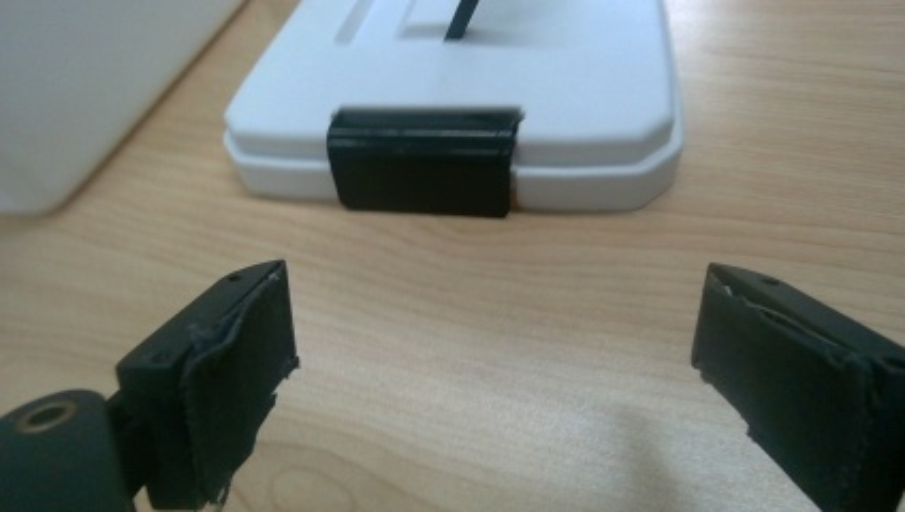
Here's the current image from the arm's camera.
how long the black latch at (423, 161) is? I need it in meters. About 0.067m
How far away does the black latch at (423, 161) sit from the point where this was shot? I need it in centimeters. About 16.5cm
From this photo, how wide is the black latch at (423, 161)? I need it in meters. About 0.038m
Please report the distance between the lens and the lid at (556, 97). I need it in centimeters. About 16.6cm
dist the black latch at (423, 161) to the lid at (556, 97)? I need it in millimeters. About 53mm
